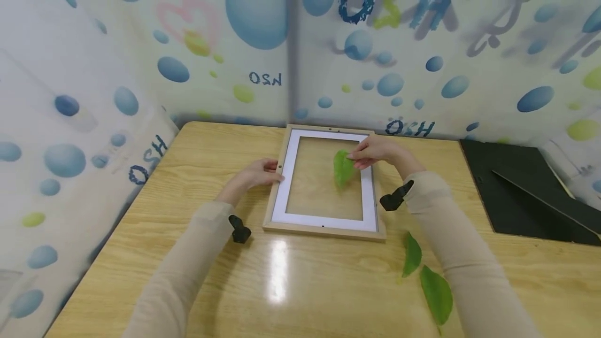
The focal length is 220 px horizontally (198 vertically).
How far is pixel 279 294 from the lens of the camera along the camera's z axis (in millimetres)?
377

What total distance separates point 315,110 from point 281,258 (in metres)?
0.418

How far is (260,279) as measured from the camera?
1.292 ft

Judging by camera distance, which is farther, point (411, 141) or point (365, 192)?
point (411, 141)

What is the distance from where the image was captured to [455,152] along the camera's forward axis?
1.971ft

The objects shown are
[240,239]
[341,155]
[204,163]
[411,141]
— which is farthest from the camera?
[411,141]

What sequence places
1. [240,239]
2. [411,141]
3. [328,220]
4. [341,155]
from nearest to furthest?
1. [240,239]
2. [328,220]
3. [341,155]
4. [411,141]

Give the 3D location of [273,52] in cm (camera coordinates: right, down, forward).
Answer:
(-6.8, -27.2, 47.0)

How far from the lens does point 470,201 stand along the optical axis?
50.3 cm

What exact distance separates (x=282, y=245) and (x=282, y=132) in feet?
1.159

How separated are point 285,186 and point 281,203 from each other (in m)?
0.045

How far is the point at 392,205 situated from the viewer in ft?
1.286

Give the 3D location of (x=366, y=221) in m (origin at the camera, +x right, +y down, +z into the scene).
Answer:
(0.124, 0.118, 0.448)

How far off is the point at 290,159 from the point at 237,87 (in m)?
0.245

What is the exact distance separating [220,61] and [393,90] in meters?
0.411

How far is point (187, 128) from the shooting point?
0.629 metres

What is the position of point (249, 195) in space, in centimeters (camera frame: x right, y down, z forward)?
(-12.6, 6.6, 50.2)

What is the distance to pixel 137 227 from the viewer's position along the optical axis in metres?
0.441

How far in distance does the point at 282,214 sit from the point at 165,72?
46.8 centimetres

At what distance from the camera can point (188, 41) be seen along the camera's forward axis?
47.8cm

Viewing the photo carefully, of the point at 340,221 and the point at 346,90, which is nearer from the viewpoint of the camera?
the point at 340,221

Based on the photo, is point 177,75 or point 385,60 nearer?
point 385,60

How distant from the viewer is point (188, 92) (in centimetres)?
59.1
